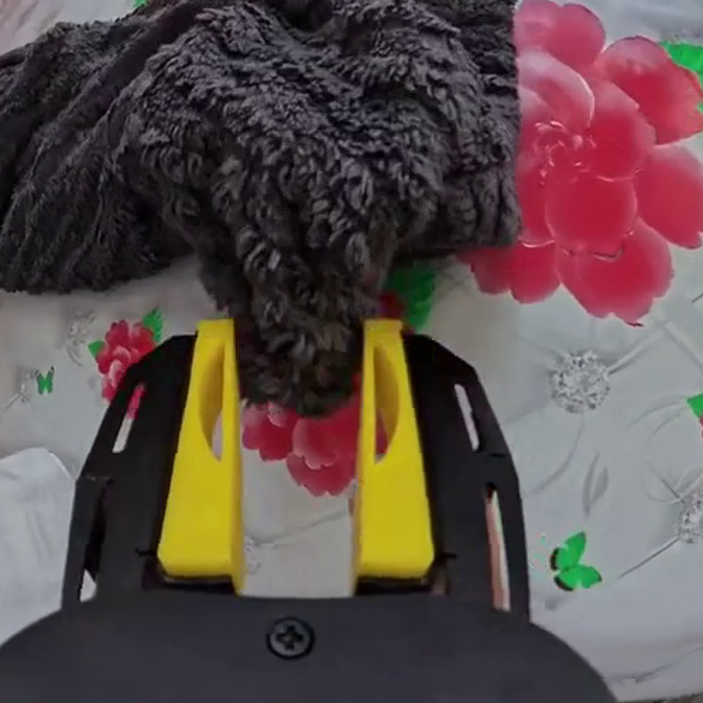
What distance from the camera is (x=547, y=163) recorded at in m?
0.209

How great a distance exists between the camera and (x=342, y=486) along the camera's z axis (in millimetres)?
251

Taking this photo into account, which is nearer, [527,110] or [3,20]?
[527,110]

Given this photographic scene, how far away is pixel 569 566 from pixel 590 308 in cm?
15.5

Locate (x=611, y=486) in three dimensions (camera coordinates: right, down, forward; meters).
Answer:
(0.160, 0.081, 0.207)

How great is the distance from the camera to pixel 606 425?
0.208 meters

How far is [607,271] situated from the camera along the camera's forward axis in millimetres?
204

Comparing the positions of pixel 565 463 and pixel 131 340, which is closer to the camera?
pixel 565 463

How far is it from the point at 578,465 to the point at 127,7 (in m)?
0.596

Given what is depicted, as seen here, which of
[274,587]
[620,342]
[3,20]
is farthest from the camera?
[3,20]

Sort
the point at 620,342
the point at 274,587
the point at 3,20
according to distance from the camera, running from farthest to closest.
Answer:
the point at 3,20, the point at 274,587, the point at 620,342

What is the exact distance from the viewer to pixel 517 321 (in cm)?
22.1

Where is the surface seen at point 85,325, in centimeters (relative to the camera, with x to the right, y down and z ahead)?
(-24.7, -2.3, 31.2)

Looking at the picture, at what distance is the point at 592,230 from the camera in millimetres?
205

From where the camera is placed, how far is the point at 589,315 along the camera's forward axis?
20.9cm

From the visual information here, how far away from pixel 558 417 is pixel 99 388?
36.1 cm

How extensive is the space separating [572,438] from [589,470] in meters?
0.024

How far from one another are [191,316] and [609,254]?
28.3 cm

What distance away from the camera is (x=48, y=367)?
0.331 m

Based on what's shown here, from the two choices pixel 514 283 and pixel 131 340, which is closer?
pixel 514 283

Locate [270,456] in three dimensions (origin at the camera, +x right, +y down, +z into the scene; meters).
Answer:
(-0.055, 0.073, 0.265)

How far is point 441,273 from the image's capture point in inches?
9.09

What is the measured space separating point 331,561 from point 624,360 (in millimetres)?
226
